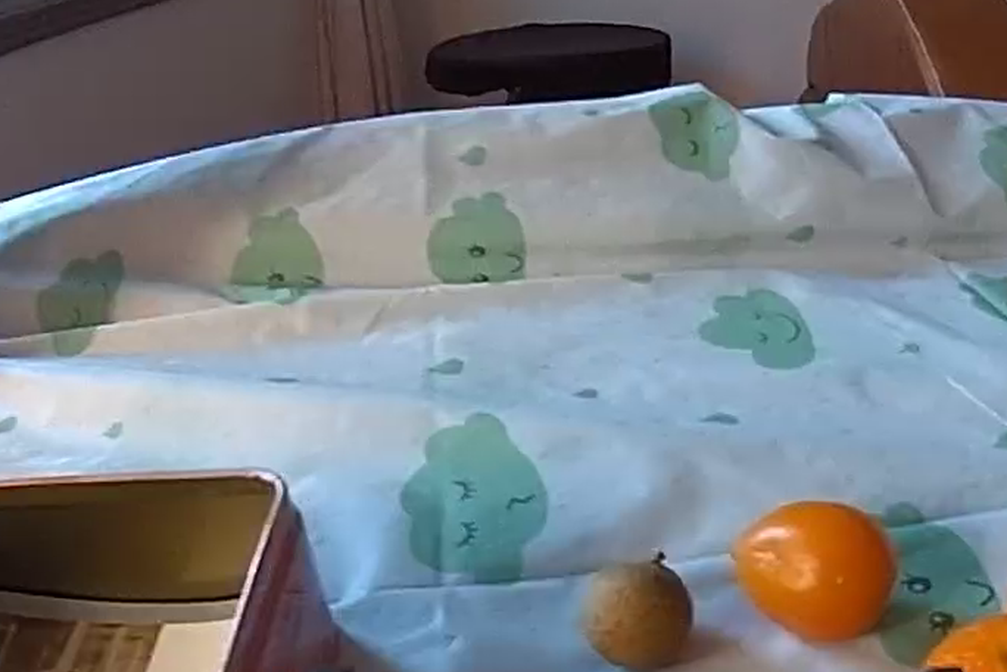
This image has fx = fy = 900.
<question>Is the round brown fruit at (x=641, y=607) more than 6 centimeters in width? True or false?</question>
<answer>False</answer>
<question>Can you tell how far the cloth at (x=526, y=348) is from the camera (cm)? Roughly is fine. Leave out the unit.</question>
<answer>35</answer>
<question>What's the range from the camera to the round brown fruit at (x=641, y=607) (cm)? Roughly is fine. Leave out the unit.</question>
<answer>20</answer>
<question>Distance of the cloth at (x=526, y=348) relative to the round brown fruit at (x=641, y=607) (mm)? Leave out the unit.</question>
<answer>167</answer>
